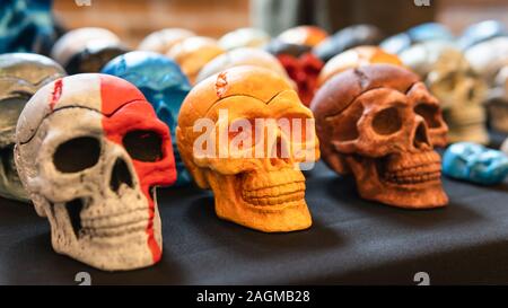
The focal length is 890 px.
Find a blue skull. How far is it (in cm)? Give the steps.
Pixel: (156, 89)
Endpoints: (136, 51), (190, 182)
Span in pixels = √((190 - 136)² + (182 - 51)²) = 142 px
Real span ≈ 11.9 cm
Depth = focal length · real span / span in pixels = 890 · 11.9 / 142 = 74.6 cm
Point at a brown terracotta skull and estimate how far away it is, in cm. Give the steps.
Pixel: (383, 134)
Endpoints: (339, 73), (435, 207)
Span in pixels = √((435 - 339)² + (207 - 73)²) = 165 px
Real span ≈ 13.6 cm
Depth = focal length · real span / span in pixels = 890 · 13.6 / 165 = 73.4 cm
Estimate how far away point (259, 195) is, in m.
0.671
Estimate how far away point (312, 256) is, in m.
0.627
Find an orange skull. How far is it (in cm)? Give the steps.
Pixel: (248, 175)
Endpoints: (221, 72), (279, 230)
Span in pixels = √((279 - 221)² + (230 - 72)²) = 168 px
Real span ≈ 12.8 cm
Depth = focal length · real span / span in pixels = 890 · 12.8 / 168 = 67.8 cm
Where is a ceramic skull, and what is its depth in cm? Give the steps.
Pixel: (96, 168)
Endpoints: (71, 76), (125, 267)
Span in pixels = √((125 - 71)² + (267 - 76)²) = 198 px
Real span ≈ 13.7 cm
Depth = focal length · real span / span in pixels = 890 · 13.7 / 198 = 61.6 cm
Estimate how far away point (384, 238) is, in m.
0.663
